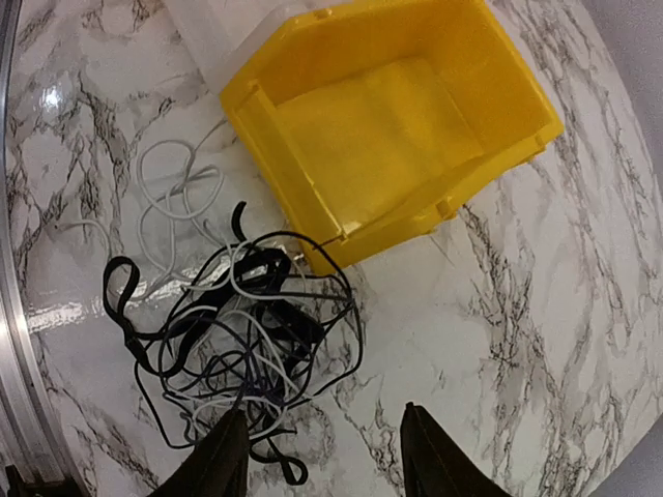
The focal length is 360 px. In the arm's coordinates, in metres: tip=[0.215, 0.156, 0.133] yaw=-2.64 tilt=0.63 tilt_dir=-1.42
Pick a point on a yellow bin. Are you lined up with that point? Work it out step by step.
Yellow bin: at (376, 111)
Spot straight below the gripper: (281, 364)
Gap right in the picture ≈ 0.068 m
Gap up in the picture ≈ 0.163 m
Picture right, in the arm's axes = (cos(yaw), sin(yaw)) = (cos(-2.64), sin(-2.64)) = (-0.877, -0.481)
Picture up, in the arm's axes = (-sin(yaw), cos(yaw)) = (0.481, -0.877)
Move = gap right × picture right + gap up × picture up = 0.068 × (-0.877, -0.481) + 0.163 × (0.481, -0.877) = (0.019, -0.176) m
New position = tip + move = (0.215, 0.156) + (0.019, -0.176) = (0.234, -0.020) m
Length of the move = √(0.019² + (-0.176)²) = 0.177 m
Lined up (within 0.02 m)? 0.177 ≥ 0.02, so no
